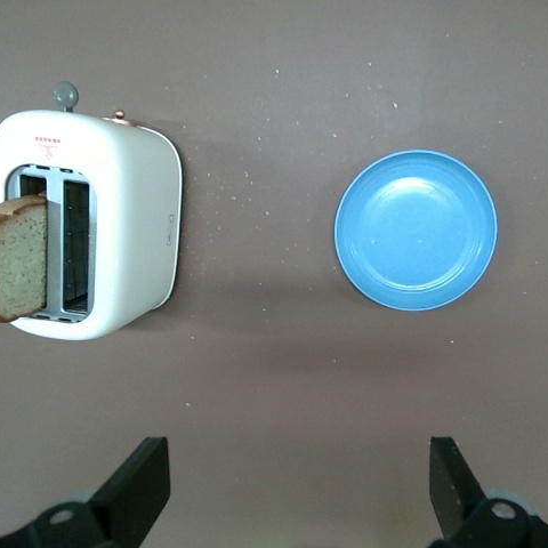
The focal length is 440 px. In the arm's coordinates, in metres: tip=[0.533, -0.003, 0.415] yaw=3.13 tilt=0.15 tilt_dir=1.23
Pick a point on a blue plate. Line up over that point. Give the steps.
Blue plate: pixel (414, 219)
Going straight down, the gripper lands at: (337, 254)
Offset right in the picture ≈ 0.098 m
Offset up in the picture ≈ 0.041 m
Picture right, in the arm's axes = (cos(yaw), sin(yaw)) = (cos(3.13), sin(3.13)) = (-1.000, 0.012)
Picture up, in the arm's axes = (-sin(yaw), cos(yaw)) = (-0.012, -1.000)
Move = offset right · picture right + offset up · picture up = 0.098 · (-1.000, 0.012) + 0.041 · (-0.012, -1.000) = (-0.098, -0.040) m
New position = tip + move = (0.533, -0.003) + (-0.098, -0.040) = (0.435, -0.043) m
Distance to move = √((-0.098)² + (-0.040)²) = 0.106 m
Lined up to begin with (within 0.02 m)? 0.106 ≥ 0.02, so no
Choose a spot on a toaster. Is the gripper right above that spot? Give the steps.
Toaster: pixel (109, 174)
Going straight down, the gripper lands at: (337, 254)
Offset right in the picture ≈ -0.206 m
Offset up in the picture ≈ 0.103 m
Picture right, in the arm's axes = (cos(yaw), sin(yaw)) = (cos(3.13), sin(3.13)) = (-1.000, 0.012)
Picture up, in the arm's axes = (-sin(yaw), cos(yaw)) = (-0.012, -1.000)
Move = offset right · picture right + offset up · picture up = -0.206 · (-1.000, 0.012) + 0.103 · (-0.012, -1.000) = (0.205, -0.105) m
New position = tip + move = (0.533, -0.003) + (0.205, -0.105) = (0.738, -0.108) m
Distance to move = √(0.205² + (-0.105)²) = 0.230 m
Lined up (within 0.02 m)? 0.230 ≥ 0.02, so no
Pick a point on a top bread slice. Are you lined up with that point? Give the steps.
Top bread slice: pixel (3, 239)
Going straight down, the gripper lands at: (337, 254)
Offset right in the picture ≈ -0.275 m
Offset up in the picture ≈ 0.051 m
Picture right, in the arm's axes = (cos(yaw), sin(yaw)) = (cos(3.13), sin(3.13)) = (-1.000, 0.012)
Picture up, in the arm's axes = (-sin(yaw), cos(yaw)) = (-0.012, -1.000)
Move = offset right · picture right + offset up · picture up = -0.275 · (-1.000, 0.012) + 0.051 · (-0.012, -1.000) = (0.274, -0.054) m
New position = tip + move = (0.533, -0.003) + (0.274, -0.054) = (0.807, -0.057) m
Distance to move = √(0.274² + (-0.054)²) = 0.279 m
Lined up (within 0.02 m)? 0.279 ≥ 0.02, so no
